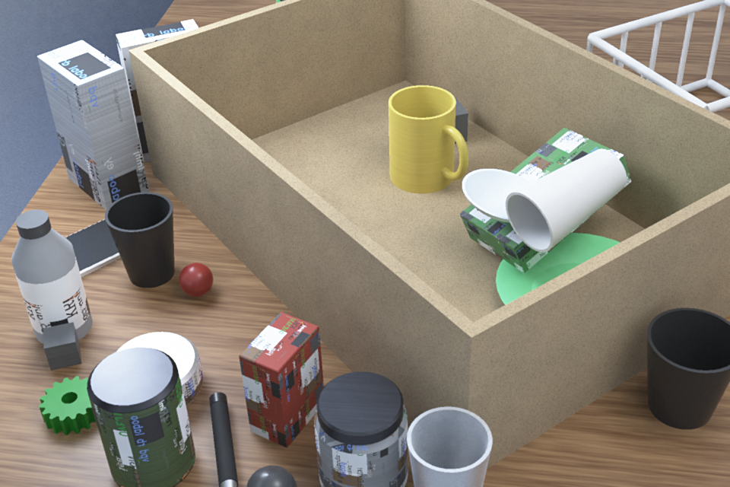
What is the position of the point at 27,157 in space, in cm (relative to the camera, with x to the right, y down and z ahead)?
(-86.4, -21.9, 254.4)

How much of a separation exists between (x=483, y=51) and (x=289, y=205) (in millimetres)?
425

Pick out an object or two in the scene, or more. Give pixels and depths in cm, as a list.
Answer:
- cup [145, 245]: 102.1 cm

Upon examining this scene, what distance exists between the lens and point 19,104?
276.3cm

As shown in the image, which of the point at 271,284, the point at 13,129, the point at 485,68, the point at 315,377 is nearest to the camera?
the point at 315,377

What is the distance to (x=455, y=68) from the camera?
4.243ft

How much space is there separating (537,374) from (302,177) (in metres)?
0.485

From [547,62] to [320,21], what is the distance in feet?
0.990

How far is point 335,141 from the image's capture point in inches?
50.43

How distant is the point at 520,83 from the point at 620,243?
418mm

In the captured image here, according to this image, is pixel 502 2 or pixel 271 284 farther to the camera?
pixel 502 2

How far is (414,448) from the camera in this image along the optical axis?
77.9 cm

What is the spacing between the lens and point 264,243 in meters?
1.018

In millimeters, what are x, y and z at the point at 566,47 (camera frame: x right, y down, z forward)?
(225, -218, 1106)

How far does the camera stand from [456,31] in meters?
1.261

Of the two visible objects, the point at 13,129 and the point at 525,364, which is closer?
the point at 525,364

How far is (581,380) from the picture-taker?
34.72 inches

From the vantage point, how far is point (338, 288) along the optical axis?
0.908m
